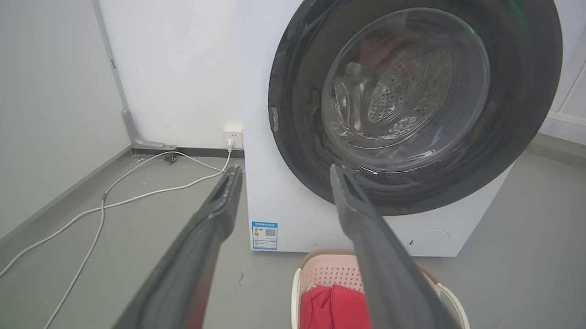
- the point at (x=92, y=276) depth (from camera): 62.2 cm
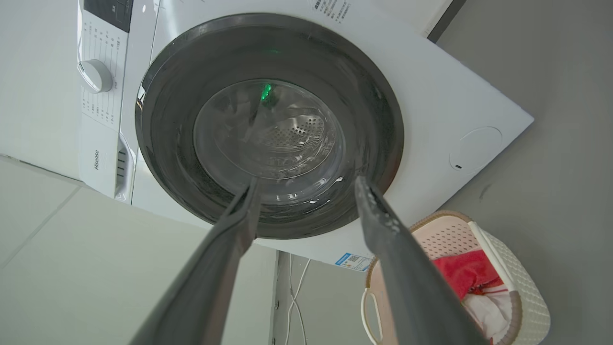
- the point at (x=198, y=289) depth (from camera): 6.6 cm
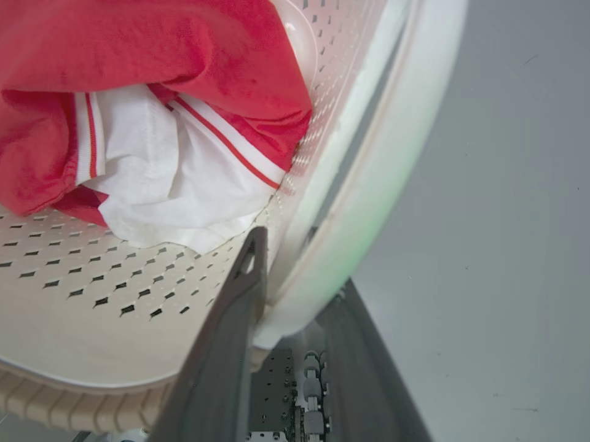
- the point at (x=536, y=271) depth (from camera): 37.2 cm
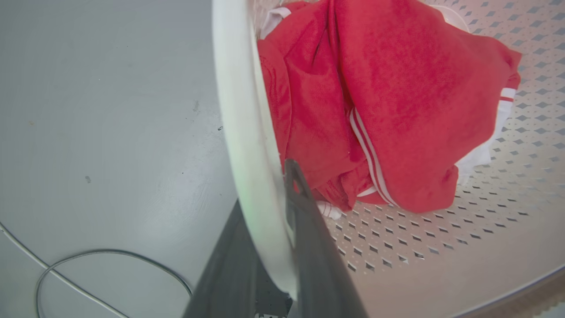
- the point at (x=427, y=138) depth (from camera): 19.5 cm
